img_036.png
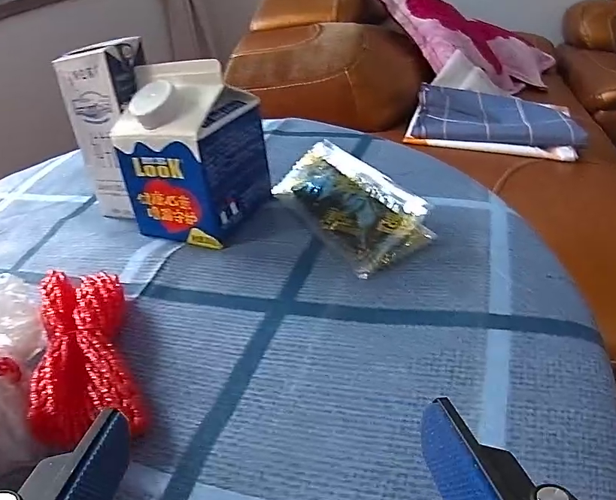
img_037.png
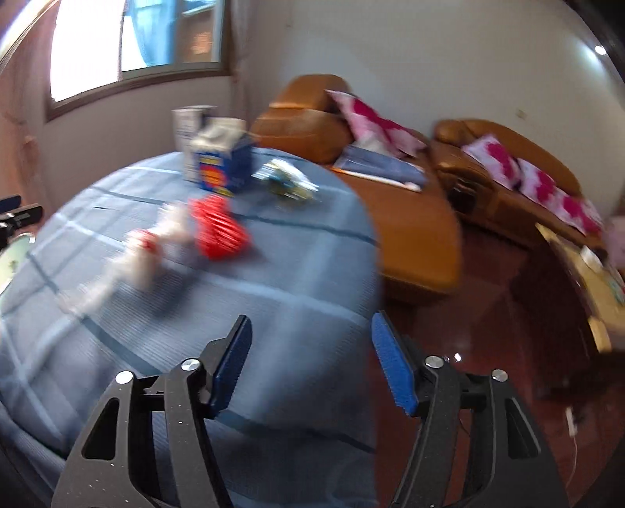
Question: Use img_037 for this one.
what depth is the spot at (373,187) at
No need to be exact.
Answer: 89 cm

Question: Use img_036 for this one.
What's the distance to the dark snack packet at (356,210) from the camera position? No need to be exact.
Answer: 27 cm

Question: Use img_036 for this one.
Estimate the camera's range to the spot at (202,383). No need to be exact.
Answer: 19 cm

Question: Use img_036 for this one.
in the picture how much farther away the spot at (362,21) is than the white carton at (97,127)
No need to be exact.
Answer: 88 cm

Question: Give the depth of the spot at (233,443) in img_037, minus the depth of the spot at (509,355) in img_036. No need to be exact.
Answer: -7 cm

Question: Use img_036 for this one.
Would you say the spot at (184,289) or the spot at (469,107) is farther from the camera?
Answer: the spot at (469,107)

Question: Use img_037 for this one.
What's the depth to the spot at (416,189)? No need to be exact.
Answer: 90 cm

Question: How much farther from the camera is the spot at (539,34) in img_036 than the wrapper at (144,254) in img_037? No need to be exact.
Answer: 180 cm

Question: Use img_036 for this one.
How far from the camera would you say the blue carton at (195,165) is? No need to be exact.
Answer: 25 cm

